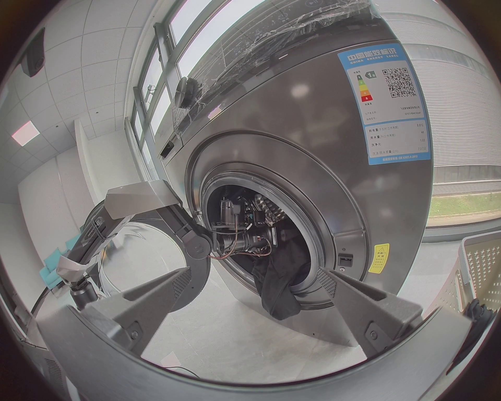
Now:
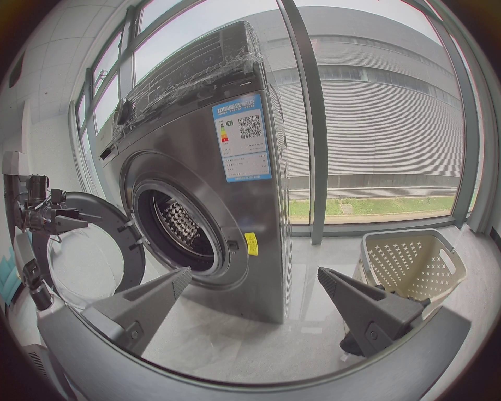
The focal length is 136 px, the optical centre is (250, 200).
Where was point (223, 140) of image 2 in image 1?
[364, 99]
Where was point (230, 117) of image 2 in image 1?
[369, 66]
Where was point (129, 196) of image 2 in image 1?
[195, 197]
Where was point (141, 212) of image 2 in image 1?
[210, 215]
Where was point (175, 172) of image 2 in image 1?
[270, 157]
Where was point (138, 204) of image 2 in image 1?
[208, 204]
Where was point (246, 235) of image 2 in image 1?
[377, 247]
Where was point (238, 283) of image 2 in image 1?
[330, 305]
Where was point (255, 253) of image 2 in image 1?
[378, 270]
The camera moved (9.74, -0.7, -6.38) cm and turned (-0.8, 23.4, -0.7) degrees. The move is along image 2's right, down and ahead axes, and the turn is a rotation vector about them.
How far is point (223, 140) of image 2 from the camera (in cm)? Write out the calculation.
Same point in image 1: (364, 99)
Lens distortion: too large to triangulate
Estimated depth ≈ 17.4 cm
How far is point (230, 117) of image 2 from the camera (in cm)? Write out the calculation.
Same point in image 1: (369, 66)
Lens distortion: too large to triangulate
Estimated depth ≈ 15.7 cm
